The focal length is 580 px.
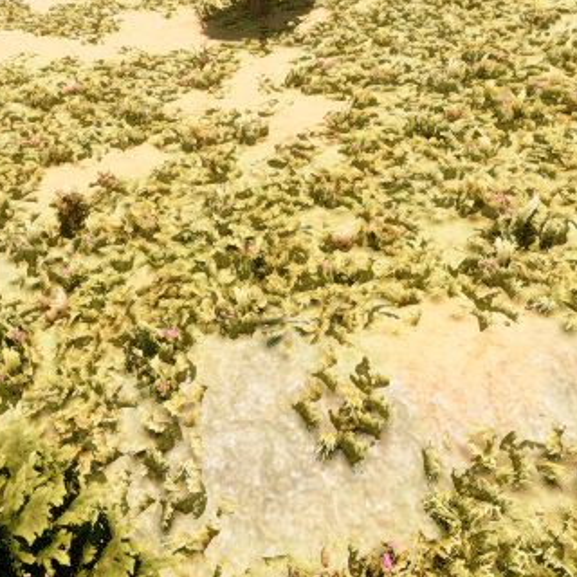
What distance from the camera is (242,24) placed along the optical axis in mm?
16372

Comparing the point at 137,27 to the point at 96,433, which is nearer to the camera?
the point at 96,433

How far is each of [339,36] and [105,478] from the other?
39.0 ft

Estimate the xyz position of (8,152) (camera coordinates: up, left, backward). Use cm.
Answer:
(250, 517, -977)

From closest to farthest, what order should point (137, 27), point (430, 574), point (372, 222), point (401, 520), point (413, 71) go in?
point (430, 574) → point (401, 520) → point (372, 222) → point (413, 71) → point (137, 27)

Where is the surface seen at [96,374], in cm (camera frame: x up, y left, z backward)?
(-97, 224, -650)

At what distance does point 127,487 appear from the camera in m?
5.65

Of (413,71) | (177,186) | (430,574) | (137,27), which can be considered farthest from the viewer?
(137,27)

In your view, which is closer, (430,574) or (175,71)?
(430,574)

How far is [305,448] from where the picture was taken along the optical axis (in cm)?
541

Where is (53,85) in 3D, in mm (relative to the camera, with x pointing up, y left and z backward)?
(4626, 5383, -12113)

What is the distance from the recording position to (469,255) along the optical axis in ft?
21.1

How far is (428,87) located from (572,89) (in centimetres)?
227

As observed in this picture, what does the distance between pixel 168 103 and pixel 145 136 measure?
1.85 m

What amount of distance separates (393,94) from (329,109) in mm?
1264

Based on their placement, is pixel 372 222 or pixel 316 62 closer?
pixel 372 222

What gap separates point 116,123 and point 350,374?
7634 millimetres

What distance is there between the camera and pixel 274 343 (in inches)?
244

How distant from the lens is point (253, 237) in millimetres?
7569

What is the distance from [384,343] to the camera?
5.89m

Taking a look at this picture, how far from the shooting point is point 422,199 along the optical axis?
304 inches

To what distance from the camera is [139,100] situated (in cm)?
1162

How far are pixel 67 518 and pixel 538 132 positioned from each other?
8.19 meters
